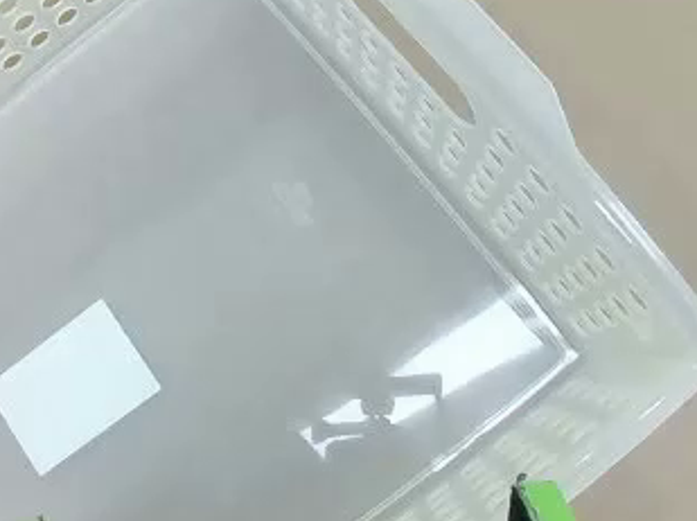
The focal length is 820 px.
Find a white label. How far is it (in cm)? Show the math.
Location: (73, 386)
Edges: (41, 346), (102, 430)
Span in the image = sqrt((102 - 41)^2 + (430 - 346)^2) = 104 px
Physical span ≈ 3.3 cm
Distance = focal length * physical span / span in the image = 820 * 3.3 / 104 = 26.0 cm
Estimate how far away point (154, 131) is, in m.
0.260
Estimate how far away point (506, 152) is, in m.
0.196
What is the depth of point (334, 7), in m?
0.233
